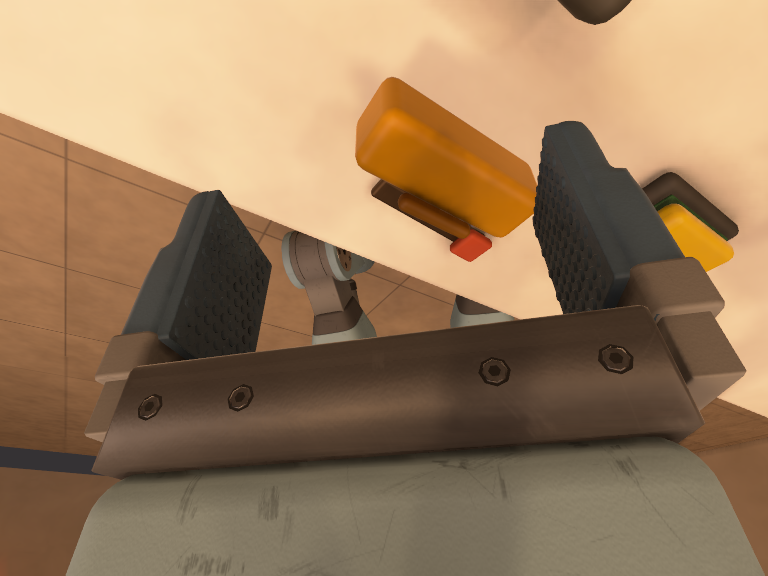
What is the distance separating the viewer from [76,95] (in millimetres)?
241

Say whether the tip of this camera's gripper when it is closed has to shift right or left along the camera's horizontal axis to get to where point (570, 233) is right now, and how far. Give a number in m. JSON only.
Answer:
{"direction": "right", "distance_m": 0.045}

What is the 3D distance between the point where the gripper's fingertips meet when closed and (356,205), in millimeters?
193

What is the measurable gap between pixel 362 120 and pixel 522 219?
0.088 meters

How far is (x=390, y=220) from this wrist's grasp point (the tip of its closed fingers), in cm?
20.3

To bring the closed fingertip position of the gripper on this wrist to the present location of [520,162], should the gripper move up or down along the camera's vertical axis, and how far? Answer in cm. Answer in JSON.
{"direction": "up", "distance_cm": 3.5}

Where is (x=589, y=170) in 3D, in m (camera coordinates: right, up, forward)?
(0.048, 0.027, 0.092)

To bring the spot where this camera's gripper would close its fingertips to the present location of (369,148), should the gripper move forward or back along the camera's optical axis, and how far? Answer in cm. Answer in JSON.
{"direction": "forward", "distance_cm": 3.1}

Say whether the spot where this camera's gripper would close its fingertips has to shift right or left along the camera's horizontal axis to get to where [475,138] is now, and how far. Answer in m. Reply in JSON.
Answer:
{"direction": "right", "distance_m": 0.041}

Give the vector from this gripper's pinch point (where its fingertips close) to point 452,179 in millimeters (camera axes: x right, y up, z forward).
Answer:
(29, 21, 43)

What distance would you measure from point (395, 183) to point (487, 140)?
5.0 centimetres

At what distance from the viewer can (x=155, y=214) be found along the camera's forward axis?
4.445 ft

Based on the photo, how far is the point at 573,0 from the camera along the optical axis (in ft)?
0.518

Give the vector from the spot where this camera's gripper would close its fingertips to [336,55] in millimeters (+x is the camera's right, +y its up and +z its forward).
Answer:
(-27, 106, 97)

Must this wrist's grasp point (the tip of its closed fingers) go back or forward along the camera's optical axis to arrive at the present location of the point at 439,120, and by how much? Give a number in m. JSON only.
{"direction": "forward", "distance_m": 0.037}

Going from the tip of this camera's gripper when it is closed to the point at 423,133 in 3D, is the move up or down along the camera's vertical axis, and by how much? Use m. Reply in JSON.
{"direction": "up", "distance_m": 0.034}

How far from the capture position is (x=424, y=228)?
1.109 ft

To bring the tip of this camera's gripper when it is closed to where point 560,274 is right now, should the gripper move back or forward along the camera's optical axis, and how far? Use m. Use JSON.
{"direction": "back", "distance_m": 0.018}

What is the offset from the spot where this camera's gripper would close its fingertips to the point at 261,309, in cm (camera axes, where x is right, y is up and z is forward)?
(-4.3, -3.4, 0.8)

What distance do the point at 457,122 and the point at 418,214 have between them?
0.044 meters
